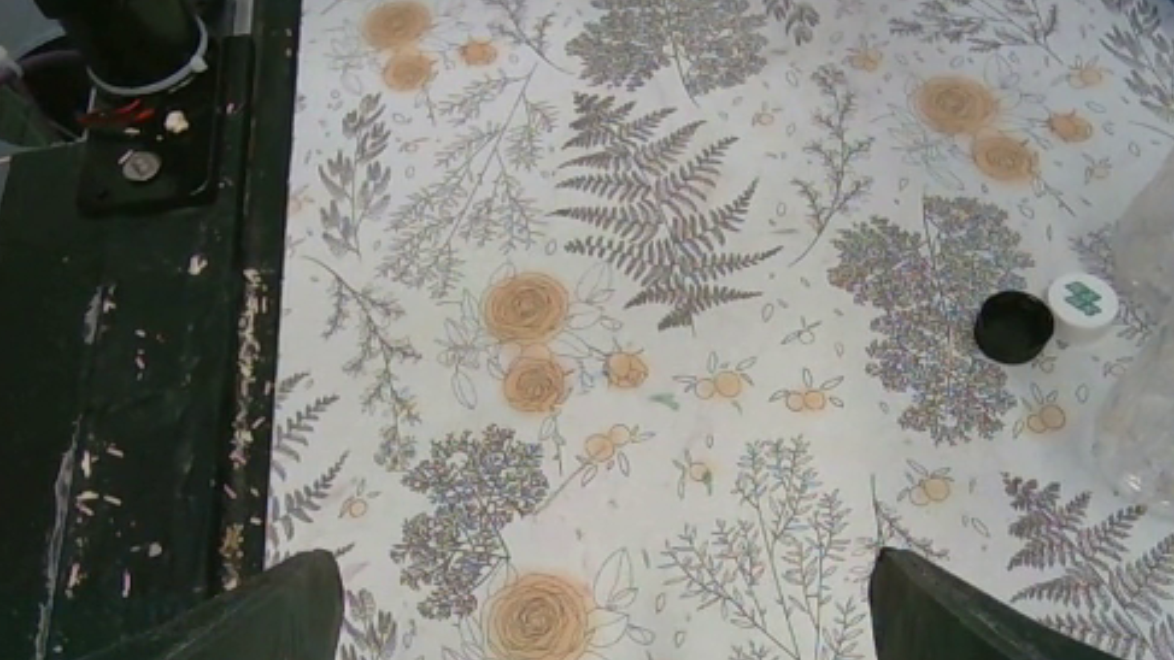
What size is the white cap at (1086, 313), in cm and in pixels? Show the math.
Real size ≈ 3.1 cm
Opposite edges: (1072, 272), (1095, 339)
Apparent size = √((1095 - 1072)² + (339 - 272)²) = 71 px
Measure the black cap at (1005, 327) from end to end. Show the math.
Real size ≈ 3.1 cm
Opposite edges: (975, 327), (1054, 327)
Apparent size = 1054 - 975 = 79 px
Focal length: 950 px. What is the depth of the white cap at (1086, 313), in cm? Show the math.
Distance = focal length × real size / apparent size = 950 × 3.1 / 71 = 41.5 cm
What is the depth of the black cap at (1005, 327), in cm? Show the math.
Distance = focal length × real size / apparent size = 950 × 3.1 / 79 = 37.3 cm
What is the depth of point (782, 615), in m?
0.354
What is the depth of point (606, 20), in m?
0.514
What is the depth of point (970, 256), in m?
0.424
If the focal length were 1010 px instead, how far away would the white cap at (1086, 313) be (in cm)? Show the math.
Distance = focal length × real size / apparent size = 1010 × 3.1 / 71 = 44.1 cm
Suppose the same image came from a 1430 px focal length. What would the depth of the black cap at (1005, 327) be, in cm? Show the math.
Distance = focal length × real size / apparent size = 1430 × 3.1 / 79 = 56.1 cm
